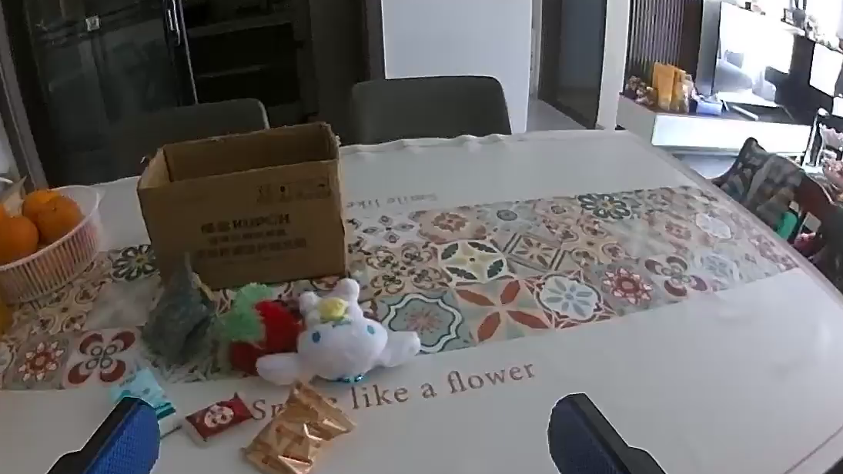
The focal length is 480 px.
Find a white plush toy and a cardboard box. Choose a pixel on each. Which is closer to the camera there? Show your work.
White plush toy: at (342, 342), depth ≈ 42.4 cm
Cardboard box: at (252, 203), depth ≈ 51.9 cm
Comparison: 42.4 < 51.9
Closer to the camera: white plush toy
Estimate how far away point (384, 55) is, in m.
1.631
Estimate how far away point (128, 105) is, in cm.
170.7
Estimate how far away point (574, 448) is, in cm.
9.2
